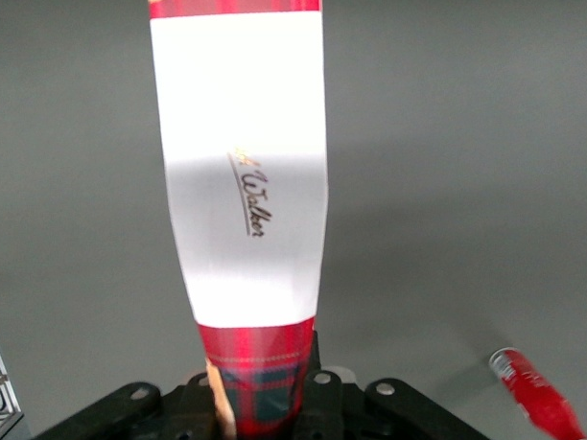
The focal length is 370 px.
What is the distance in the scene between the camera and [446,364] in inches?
22.70

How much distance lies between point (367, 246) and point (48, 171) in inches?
17.71

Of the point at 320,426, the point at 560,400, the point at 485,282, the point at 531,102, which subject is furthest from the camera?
the point at 485,282

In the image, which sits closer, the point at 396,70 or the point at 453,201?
the point at 396,70

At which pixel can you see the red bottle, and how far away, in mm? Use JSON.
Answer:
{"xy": [539, 398], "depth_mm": 464}

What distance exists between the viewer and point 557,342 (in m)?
0.572

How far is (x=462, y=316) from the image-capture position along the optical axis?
560mm

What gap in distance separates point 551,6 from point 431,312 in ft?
1.428

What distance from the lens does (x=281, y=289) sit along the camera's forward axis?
10.2 centimetres

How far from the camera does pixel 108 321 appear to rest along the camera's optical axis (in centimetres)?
55.1

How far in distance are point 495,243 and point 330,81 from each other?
0.330 meters

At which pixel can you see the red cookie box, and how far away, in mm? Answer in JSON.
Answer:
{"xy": [241, 182], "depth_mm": 96}

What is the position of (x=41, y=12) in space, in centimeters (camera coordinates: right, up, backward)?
(-30.7, 25.3, -46.0)

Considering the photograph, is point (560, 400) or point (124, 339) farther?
point (124, 339)

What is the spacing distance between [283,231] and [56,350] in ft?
2.010

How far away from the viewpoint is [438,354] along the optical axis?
57.2 cm

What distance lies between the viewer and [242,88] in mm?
90

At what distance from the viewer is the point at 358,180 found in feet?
1.682

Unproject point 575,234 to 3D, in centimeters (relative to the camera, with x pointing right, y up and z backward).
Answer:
(41.1, -2.1, -53.5)
